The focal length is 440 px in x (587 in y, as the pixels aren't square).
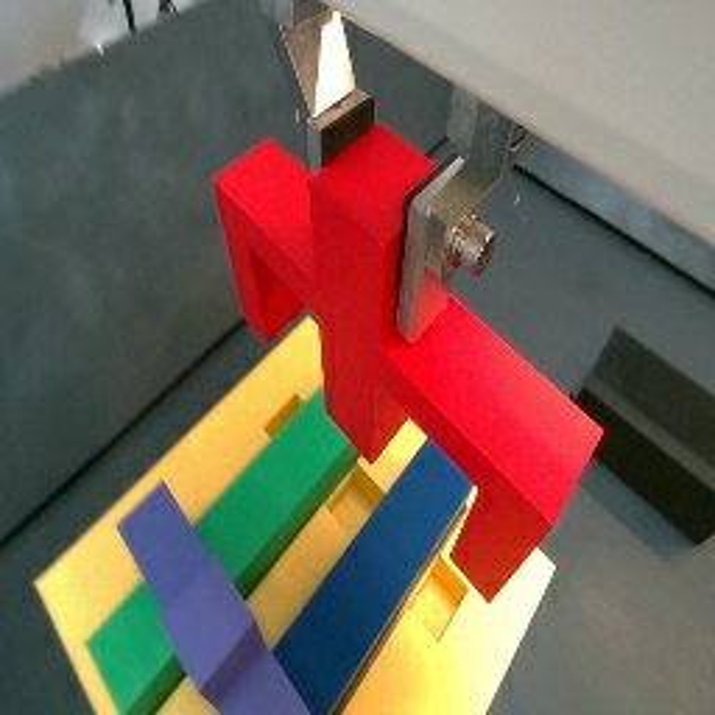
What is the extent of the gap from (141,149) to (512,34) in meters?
0.381

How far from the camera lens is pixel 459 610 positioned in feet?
0.865

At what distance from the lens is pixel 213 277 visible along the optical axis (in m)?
0.409

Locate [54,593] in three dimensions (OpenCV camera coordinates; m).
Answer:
(-0.177, 0.105, 0.260)

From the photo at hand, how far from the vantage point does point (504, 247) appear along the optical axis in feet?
1.631

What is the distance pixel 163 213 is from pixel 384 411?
297 mm

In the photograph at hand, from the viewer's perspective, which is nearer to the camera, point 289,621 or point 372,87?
point 289,621

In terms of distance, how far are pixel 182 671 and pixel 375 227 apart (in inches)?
8.99

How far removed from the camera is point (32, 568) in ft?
1.049

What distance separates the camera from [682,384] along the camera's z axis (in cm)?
37.4

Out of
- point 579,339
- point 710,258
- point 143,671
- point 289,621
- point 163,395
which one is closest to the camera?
point 143,671

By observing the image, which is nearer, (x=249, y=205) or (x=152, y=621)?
(x=249, y=205)

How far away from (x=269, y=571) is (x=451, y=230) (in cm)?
22.7

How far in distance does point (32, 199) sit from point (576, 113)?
38.9 centimetres

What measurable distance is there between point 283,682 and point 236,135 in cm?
35.7

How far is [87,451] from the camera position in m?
0.352

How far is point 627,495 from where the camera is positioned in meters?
0.360

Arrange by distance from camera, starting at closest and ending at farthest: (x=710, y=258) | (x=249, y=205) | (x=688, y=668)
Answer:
(x=249, y=205), (x=688, y=668), (x=710, y=258)

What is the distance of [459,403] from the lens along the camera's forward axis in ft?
0.432

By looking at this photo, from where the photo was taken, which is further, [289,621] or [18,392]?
[18,392]

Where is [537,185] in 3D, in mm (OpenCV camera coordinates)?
(240, -167, 554)

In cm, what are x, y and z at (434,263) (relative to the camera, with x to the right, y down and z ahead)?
(2.2, -1.9, 11.4)

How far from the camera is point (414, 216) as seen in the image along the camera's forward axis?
0.110 meters
